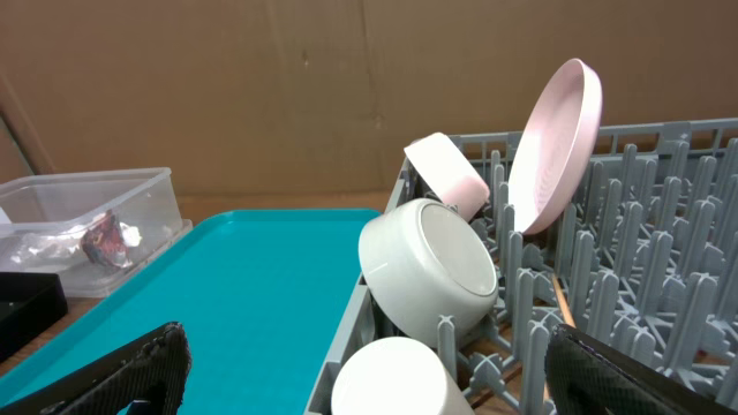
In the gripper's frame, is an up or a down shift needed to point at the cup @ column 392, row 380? Down.
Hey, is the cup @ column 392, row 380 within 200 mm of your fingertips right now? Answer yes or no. Yes.
